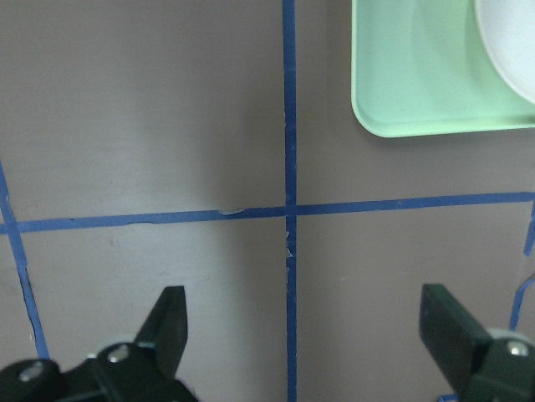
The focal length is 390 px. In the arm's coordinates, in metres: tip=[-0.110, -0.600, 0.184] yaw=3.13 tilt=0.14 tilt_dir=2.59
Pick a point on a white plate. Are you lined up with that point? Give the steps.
White plate: pixel (506, 21)
Where the gripper would land: (266, 185)
Gap right in the image ≈ 0.198 m
Gap up in the image ≈ 0.129 m
Image right, in the arm's axes = (cos(yaw), sin(yaw)) = (cos(3.13), sin(3.13)) = (-1.000, 0.012)
Image up, in the arm's axes = (-sin(yaw), cos(yaw)) = (-0.012, -1.000)
Move = gap right × image right + gap up × image up = 0.198 × (-1.000, 0.012) + 0.129 × (-0.012, -1.000) = (-0.200, -0.127) m
Goal = tip + move = (-0.110, -0.600) + (-0.200, -0.127) = (-0.310, -0.727) m
Distance to move = √((-0.200)² + (-0.127)²) = 0.237 m
Lined up (within 0.02 m)? 0.237 ≥ 0.02, so no
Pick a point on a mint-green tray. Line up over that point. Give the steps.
Mint-green tray: pixel (426, 79)
Where the gripper would land: (266, 185)
Gap right in the image ≈ 0.136 m
Gap up in the image ≈ 0.086 m
Image right, in the arm's axes = (cos(yaw), sin(yaw)) = (cos(3.13), sin(3.13)) = (-1.000, 0.012)
Image up, in the arm's axes = (-sin(yaw), cos(yaw)) = (-0.012, -1.000)
Move = gap right × image right + gap up × image up = 0.136 × (-1.000, 0.012) + 0.086 × (-0.012, -1.000) = (-0.137, -0.084) m
Goal = tip + move = (-0.110, -0.600) + (-0.137, -0.084) = (-0.247, -0.684) m
Distance to move = √((-0.137)² + (-0.084)²) = 0.161 m
Lined up to begin with (within 0.02 m)? 0.161 ≥ 0.02, so no
